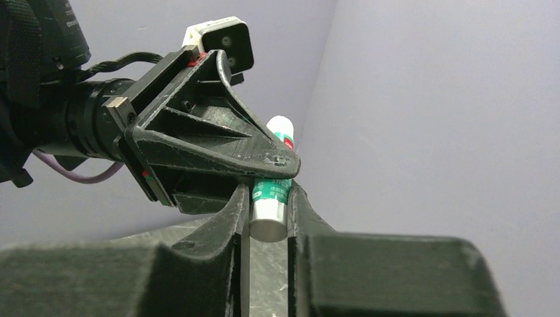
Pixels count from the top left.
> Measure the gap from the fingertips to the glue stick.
1.3 cm
